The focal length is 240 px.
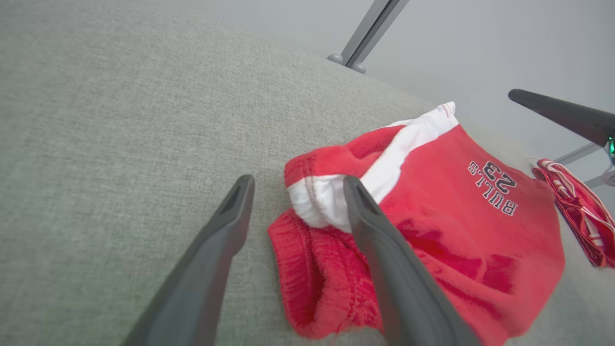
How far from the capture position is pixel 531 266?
160 millimetres

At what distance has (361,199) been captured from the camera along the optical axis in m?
0.087

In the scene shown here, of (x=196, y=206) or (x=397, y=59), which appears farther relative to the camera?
(x=397, y=59)

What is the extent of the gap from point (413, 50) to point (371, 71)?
11.0 centimetres

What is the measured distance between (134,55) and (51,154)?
89 mm

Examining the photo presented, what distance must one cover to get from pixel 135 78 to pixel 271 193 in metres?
0.116

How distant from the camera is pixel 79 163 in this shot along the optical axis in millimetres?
109

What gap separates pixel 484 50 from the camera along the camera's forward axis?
572 mm

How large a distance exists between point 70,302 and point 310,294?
94 millimetres

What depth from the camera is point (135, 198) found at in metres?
0.111

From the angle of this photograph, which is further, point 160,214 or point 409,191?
point 409,191

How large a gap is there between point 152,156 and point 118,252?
0.165 ft

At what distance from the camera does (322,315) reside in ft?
0.315

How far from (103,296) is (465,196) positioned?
25.2 centimetres

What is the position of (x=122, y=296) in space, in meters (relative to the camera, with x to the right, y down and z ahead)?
(-0.074, 0.052, 0.091)

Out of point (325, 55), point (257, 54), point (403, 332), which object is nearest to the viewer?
point (403, 332)

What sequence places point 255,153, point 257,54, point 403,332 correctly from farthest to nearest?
point 257,54 → point 255,153 → point 403,332

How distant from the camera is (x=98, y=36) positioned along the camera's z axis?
15.7 centimetres

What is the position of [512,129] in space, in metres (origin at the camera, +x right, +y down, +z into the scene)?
(0.745, -0.136, 0.824)

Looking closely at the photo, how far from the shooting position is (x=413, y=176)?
0.583 ft

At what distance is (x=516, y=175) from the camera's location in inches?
10.44

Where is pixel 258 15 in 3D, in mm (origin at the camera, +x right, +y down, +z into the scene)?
(-101, -319, 491)

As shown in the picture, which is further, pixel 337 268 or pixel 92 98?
pixel 92 98
